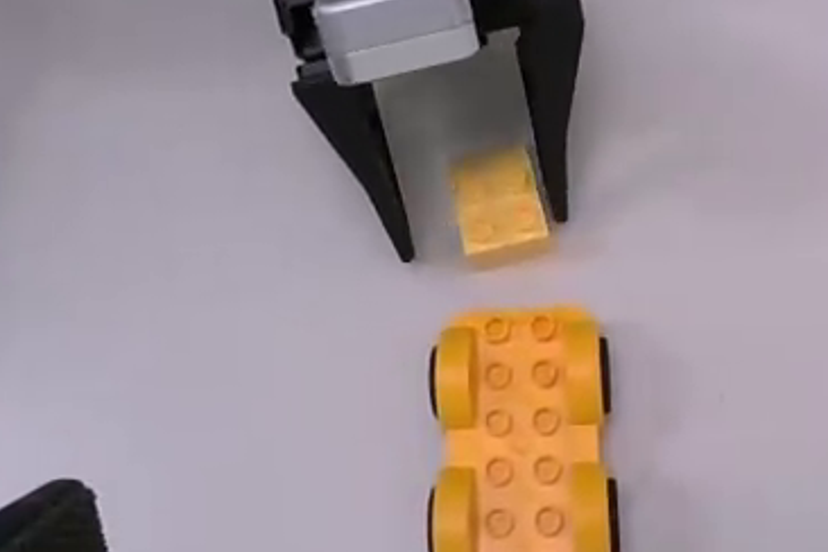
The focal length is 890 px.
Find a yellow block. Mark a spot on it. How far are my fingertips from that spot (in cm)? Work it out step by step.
Where the fingertips would meet: pixel (527, 526), depth ≈ 9.5 cm
Yellow block: pixel (525, 512), depth ≈ 28.2 cm
Ahead = object depth - fingertip depth = 28.2 - 9.5 = 18.7 cm
Right of the fingertips ≈ 0.1 cm
Down from the fingertips ≈ 6.4 cm
Total distance = √(ahead² + right² + down²) = √(18.7² + 0.1² + 6.4²) = 19.8 cm
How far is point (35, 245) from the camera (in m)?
0.363
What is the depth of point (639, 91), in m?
0.366
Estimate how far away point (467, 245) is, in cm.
32.8
